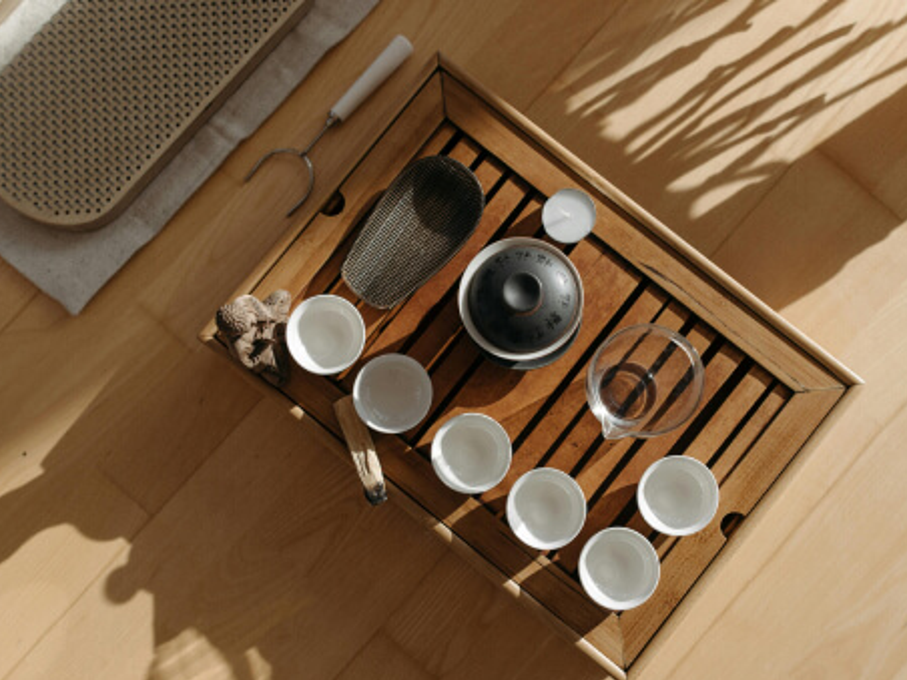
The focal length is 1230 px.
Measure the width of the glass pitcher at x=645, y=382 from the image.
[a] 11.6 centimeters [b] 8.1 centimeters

b

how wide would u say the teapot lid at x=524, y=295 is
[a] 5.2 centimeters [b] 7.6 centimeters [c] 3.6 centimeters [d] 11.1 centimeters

b

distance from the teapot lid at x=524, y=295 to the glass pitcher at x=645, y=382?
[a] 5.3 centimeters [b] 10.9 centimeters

b

